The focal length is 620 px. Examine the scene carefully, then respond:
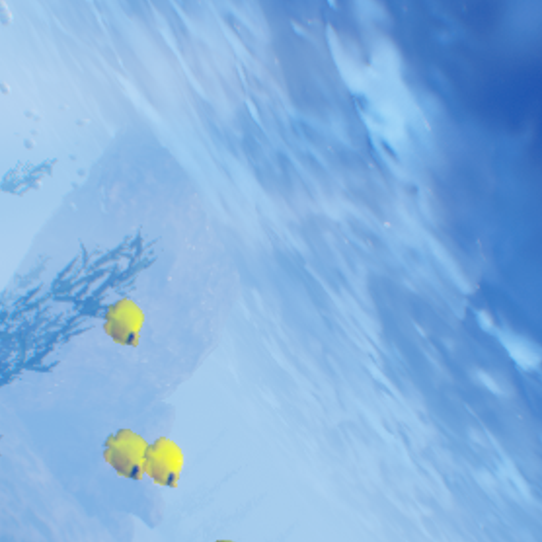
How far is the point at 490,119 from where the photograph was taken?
11.0 metres

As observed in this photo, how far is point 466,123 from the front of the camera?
37.9ft

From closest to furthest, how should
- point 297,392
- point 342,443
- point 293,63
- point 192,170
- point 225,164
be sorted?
point 293,63, point 225,164, point 192,170, point 342,443, point 297,392

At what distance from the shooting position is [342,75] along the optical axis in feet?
46.3

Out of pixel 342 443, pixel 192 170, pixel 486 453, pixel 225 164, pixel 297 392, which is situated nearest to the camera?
pixel 486 453

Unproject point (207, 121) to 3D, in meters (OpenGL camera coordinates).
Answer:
(-2.25, 4.92, -23.11)

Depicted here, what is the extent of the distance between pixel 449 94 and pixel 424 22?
1.21 metres

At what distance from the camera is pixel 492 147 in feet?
37.2

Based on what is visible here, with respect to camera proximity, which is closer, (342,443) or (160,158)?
(160,158)

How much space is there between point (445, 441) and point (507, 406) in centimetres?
579

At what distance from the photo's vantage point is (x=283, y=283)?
26.8 metres

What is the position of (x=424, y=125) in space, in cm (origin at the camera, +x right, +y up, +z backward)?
(286, 257, -1263)

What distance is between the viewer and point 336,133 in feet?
51.5

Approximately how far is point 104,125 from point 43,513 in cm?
2561

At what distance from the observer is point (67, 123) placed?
52524 millimetres

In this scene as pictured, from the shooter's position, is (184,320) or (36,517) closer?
(36,517)

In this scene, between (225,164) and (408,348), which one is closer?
(408,348)

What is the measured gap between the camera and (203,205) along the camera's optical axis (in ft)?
100

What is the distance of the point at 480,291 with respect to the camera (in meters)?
14.1

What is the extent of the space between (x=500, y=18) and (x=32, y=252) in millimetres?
29030

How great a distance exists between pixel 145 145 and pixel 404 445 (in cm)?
1915

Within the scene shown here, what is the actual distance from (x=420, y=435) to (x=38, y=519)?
14.1 metres

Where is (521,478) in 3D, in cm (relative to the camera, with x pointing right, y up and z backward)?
(730, -612, -1762)
